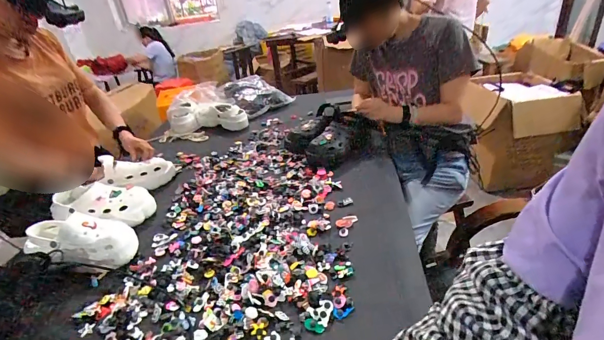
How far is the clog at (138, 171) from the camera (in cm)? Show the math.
Endpoints: (103, 171), (176, 174)
Physical size ≈ 21.6 cm
Size in the image = √((176 − 103)² + (174 − 171)²) = 73 px
Focal length ≈ 330 px
Depth = focal length × physical size ÷ size in the image = 330 × 21.6 ÷ 73 = 97.6 cm
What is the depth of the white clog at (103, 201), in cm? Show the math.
Endpoints: (52, 197), (157, 207)
Physical size ≈ 28.3 cm
Size in the image = √((157 − 52)² + (207 − 197)²) = 105 px
Depth = focal length × physical size ÷ size in the image = 330 × 28.3 ÷ 105 = 88.9 cm
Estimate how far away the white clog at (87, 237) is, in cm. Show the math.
Endpoints: (25, 231), (139, 246)
Physical size ≈ 26.2 cm
Size in the image = √((139 − 25)² + (246 − 231)²) = 115 px
Depth = focal length × physical size ÷ size in the image = 330 × 26.2 ÷ 115 = 75.2 cm
